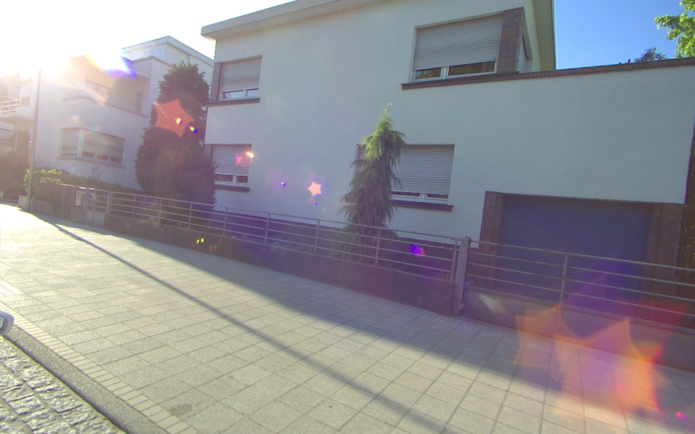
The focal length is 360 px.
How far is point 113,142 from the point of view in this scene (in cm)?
2118

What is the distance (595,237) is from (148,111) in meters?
24.4

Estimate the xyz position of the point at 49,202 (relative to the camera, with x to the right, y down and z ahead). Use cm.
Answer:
(-1155, -90, 1378)

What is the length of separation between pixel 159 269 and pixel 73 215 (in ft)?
29.0

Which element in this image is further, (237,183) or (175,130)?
(175,130)

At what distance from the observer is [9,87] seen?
36070mm

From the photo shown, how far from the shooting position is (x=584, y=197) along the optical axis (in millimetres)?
7450

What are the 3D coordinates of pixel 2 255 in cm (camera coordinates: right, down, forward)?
(-648, 52, 668)

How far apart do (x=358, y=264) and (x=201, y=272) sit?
3.04 metres

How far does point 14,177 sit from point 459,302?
23611 mm

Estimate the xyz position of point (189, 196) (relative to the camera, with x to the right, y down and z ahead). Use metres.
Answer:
(-4.86, -0.89, 10.90)

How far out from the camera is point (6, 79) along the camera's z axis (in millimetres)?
37148

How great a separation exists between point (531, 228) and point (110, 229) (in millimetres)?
12195

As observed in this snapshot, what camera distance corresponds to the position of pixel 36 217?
13140 mm

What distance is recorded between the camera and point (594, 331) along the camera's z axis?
501 centimetres

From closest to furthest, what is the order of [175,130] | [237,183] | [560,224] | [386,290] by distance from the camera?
[386,290]
[560,224]
[237,183]
[175,130]

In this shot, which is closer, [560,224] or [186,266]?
[186,266]

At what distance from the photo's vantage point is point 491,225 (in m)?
8.35

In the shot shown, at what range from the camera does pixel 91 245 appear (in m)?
8.71

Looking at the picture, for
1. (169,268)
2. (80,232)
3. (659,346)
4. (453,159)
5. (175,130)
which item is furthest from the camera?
(175,130)

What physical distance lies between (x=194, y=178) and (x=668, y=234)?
38.0 ft

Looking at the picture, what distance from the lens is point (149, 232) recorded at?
10307 mm

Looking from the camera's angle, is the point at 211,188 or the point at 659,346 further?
the point at 211,188
